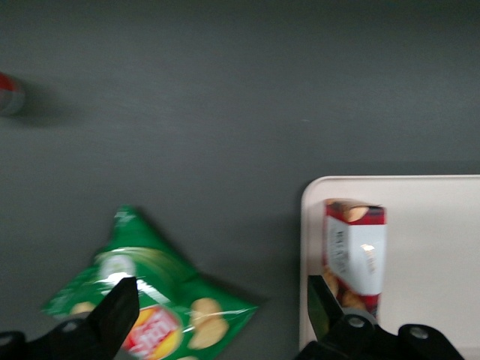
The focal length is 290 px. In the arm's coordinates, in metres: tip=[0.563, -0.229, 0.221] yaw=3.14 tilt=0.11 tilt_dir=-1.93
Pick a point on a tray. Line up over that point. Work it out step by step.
Tray: pixel (434, 247)
Spot straight below the gripper: (225, 214)
Offset right in the picture ≈ 0.284 m
Offset up in the picture ≈ -0.054 m
Picture right, in the arm's axes = (cos(yaw), sin(yaw)) = (cos(3.14), sin(3.14)) = (-1.000, 0.002)
Picture up, in the arm's axes = (-sin(yaw), cos(yaw)) = (-0.002, -1.000)
Move = offset right * picture right + offset up * picture up = 0.284 * (-1.000, 0.002) + (-0.054) * (-0.002, -1.000) = (-0.284, 0.055) m
Target = tip + move = (0.563, -0.229) + (-0.284, 0.055) = (0.279, -0.174) m
Distance to move = sqrt((-0.284)^2 + 0.055^2) = 0.289 m
Lined up to begin with (within 0.02 m)? 0.289 >= 0.02, so no
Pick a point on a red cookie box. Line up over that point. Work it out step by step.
Red cookie box: pixel (355, 251)
Spot straight below the gripper: (225, 214)
Offset right in the picture ≈ 0.134 m
Offset up in the picture ≈ -0.027 m
Picture right, in the arm's axes = (cos(yaw), sin(yaw)) = (cos(3.14), sin(3.14)) = (-1.000, 0.002)
Picture up, in the arm's axes = (-sin(yaw), cos(yaw)) = (-0.002, -1.000)
Move = offset right * picture right + offset up * picture up = 0.134 * (-1.000, 0.002) + (-0.027) * (-0.002, -1.000) = (-0.134, 0.027) m
Target = tip + move = (0.563, -0.229) + (-0.134, 0.027) = (0.429, -0.202) m
Distance to move = sqrt((-0.134)^2 + 0.027^2) = 0.137 m
Lined up to begin with (within 0.02 m)? 0.137 >= 0.02, so no
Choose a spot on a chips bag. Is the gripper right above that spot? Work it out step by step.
Chips bag: pixel (149, 300)
Spot straight below the gripper: (225, 214)
Offset right in the picture ≈ -0.082 m
Offset up in the picture ≈ -0.081 m
Picture right, in the arm's axes = (cos(yaw), sin(yaw)) = (cos(3.14), sin(3.14)) = (-1.000, 0.002)
Picture up, in the arm's axes = (-sin(yaw), cos(yaw)) = (-0.002, -1.000)
Move = offset right * picture right + offset up * picture up = -0.082 * (-1.000, 0.002) + (-0.081) * (-0.002, -1.000) = (0.082, 0.081) m
Target = tip + move = (0.563, -0.229) + (0.082, 0.081) = (0.645, -0.148) m
Distance to move = sqrt(0.082^2 + 0.081^2) = 0.115 m
Lined up (within 0.02 m)? 0.115 >= 0.02, so no
